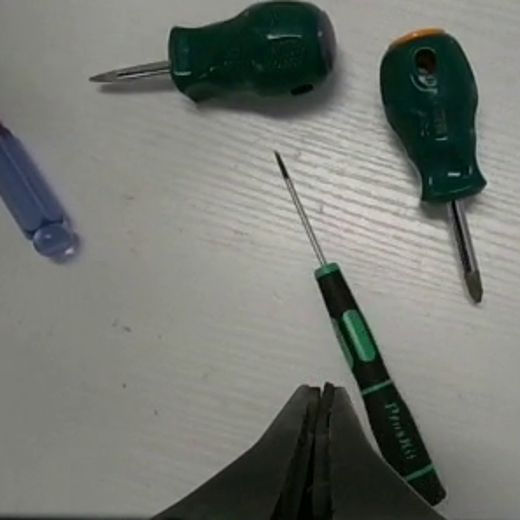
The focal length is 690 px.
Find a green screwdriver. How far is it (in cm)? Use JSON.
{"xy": [429, 93], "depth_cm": 23.6}
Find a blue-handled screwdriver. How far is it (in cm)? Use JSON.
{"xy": [21, 186], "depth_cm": 26.7}
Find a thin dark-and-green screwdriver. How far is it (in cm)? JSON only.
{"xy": [394, 429], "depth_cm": 25.7}
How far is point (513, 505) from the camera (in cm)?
26.3
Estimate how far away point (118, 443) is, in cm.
27.4
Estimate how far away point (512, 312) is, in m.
0.263
